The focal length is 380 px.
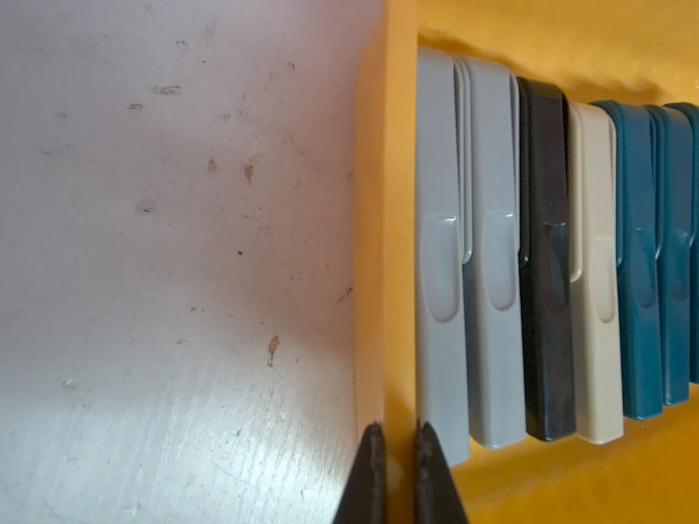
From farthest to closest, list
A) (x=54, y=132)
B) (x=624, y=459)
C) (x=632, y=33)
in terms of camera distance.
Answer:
(x=624, y=459)
(x=632, y=33)
(x=54, y=132)

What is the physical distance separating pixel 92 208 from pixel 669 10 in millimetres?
227

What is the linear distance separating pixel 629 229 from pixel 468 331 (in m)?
0.089

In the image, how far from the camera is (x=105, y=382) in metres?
0.133

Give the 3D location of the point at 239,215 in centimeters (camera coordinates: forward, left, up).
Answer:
(14.1, 3.9, 1.6)

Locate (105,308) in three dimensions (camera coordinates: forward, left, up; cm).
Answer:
(13.1, 7.7, -1.3)

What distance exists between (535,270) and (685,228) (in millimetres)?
96

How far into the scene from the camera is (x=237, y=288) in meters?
0.143

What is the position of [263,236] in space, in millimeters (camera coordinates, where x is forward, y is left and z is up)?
(144, 31, 9)

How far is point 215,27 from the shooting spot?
0.133 m

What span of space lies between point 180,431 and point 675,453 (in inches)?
9.51

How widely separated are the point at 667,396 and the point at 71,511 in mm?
237

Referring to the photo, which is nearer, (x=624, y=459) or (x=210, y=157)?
(x=210, y=157)

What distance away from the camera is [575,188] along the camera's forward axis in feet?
0.459

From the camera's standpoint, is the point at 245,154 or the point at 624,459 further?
the point at 624,459

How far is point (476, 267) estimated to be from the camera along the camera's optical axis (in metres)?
0.126

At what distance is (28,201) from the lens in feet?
0.403

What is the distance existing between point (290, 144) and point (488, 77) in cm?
7.5

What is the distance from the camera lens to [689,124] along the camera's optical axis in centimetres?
16.0

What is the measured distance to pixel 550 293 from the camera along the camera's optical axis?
0.453 feet

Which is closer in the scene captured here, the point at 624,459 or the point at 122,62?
the point at 122,62

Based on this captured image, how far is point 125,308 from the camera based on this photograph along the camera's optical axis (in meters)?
0.133

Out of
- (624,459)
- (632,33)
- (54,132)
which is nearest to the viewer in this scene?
(54,132)
